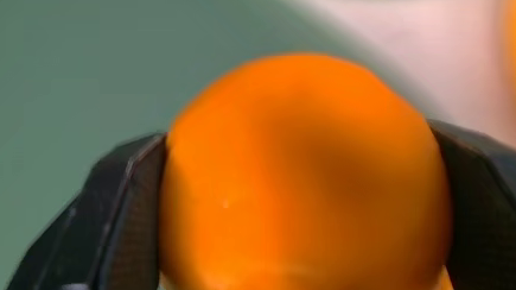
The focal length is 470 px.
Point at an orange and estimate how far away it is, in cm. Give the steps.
Position in the image: (305, 225)
Opposite edges: (160, 222), (451, 222)
Span in the image = 451 - 160 = 291 px
Actual span ≈ 5.1 cm
Distance = focal length × actual span / span in the image = 470 × 5.1 / 291 = 8.2 cm
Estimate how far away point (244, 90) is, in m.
0.091
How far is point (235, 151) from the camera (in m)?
0.084
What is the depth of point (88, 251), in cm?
6.2
